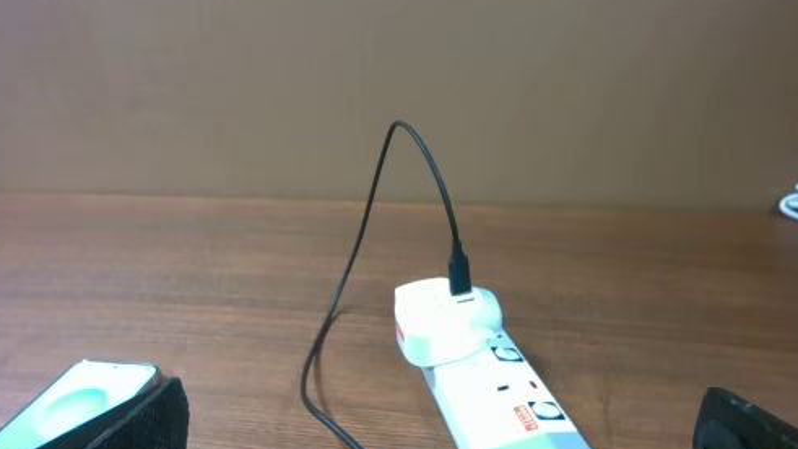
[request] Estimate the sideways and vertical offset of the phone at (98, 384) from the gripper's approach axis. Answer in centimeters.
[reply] 23.6cm to the left, 18.0cm down
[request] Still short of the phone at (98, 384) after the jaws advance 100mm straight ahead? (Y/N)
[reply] Y
